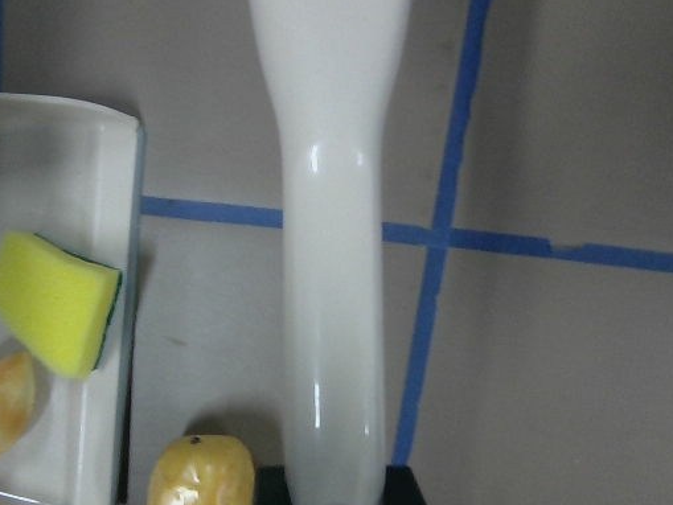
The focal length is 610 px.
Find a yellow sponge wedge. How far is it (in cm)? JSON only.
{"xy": [49, 295], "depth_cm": 31.4}
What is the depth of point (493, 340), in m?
0.32
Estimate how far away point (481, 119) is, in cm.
30.0
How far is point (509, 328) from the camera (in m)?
0.32
